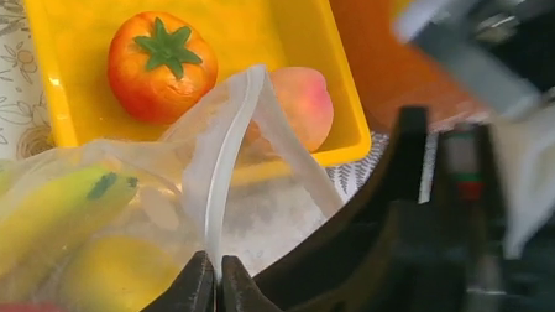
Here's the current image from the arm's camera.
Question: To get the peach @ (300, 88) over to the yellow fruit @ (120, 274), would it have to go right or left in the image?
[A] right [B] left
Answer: B

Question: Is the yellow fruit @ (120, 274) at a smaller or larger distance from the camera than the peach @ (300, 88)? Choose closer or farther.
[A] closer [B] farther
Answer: A

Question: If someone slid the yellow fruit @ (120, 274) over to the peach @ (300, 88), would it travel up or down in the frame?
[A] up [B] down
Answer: A

